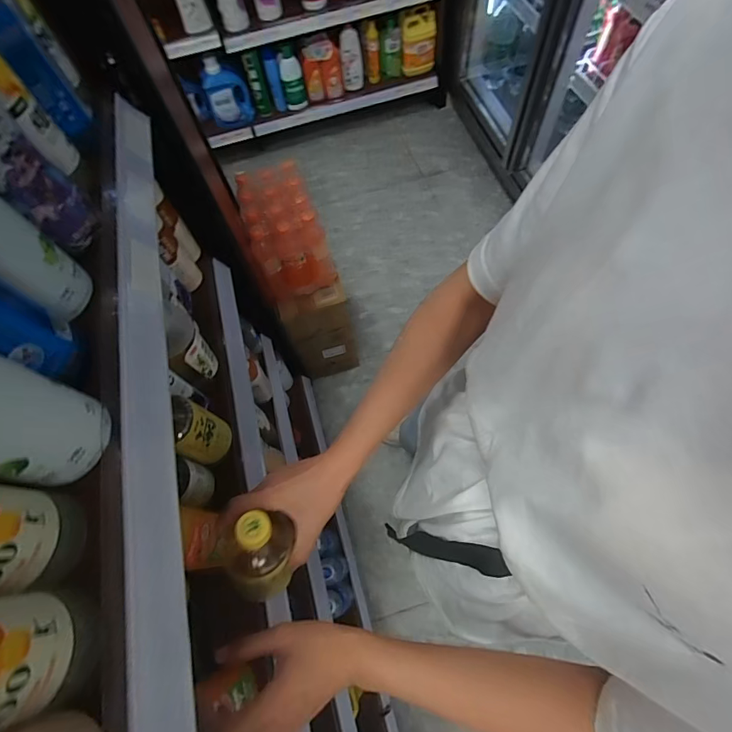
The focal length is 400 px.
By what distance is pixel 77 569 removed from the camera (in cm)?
26.3

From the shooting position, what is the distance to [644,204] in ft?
0.62

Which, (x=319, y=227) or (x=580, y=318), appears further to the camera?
(x=319, y=227)

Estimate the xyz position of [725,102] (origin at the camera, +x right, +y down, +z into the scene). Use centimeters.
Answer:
(14.7, -10.8, 16.4)

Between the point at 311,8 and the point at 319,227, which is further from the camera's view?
the point at 311,8

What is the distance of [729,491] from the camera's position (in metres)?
0.16

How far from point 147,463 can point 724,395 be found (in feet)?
1.17

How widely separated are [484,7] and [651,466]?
2274 millimetres

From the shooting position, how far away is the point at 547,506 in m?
0.23

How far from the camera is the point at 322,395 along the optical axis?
1477 millimetres

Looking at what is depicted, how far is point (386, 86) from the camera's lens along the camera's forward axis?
2.03 m

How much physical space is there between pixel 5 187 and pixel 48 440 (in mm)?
195

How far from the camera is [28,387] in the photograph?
0.820ft

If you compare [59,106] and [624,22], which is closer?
[59,106]

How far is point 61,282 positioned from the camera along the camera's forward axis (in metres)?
0.32

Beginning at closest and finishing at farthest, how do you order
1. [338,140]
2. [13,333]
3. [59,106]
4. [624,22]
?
[13,333]
[59,106]
[624,22]
[338,140]

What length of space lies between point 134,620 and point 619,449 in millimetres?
317

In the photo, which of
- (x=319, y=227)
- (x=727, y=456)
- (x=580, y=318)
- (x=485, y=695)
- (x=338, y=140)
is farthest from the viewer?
(x=338, y=140)

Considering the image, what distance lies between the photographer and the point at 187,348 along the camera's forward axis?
0.54 m

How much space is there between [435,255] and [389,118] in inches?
36.36

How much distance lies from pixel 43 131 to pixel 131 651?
42.0cm

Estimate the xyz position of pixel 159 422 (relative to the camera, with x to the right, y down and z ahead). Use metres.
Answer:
(-0.170, 0.046, 0.328)

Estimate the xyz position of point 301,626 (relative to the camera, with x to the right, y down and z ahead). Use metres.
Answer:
(-0.057, 0.232, 0.356)
